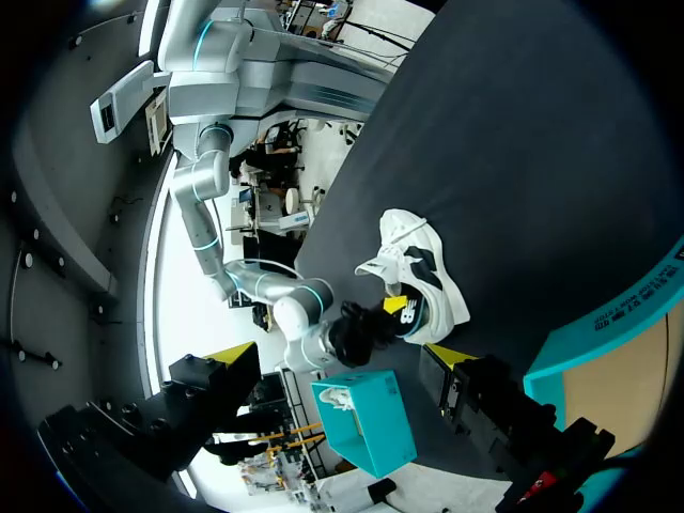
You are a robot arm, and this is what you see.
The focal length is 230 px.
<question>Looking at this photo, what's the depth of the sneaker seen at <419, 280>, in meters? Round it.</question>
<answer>Close to 0.35 m.</answer>
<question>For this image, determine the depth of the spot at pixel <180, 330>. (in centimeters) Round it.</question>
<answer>Approximately 262 cm.</answer>
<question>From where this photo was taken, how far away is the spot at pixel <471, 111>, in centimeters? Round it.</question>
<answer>Roughly 29 cm from the viewpoint.</answer>
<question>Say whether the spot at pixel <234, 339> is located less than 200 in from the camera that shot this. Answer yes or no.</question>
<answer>Yes.</answer>
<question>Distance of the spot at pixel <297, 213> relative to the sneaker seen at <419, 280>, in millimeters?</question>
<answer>Around 3144 mm.</answer>
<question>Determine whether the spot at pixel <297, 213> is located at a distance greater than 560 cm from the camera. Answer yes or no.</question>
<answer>No.</answer>
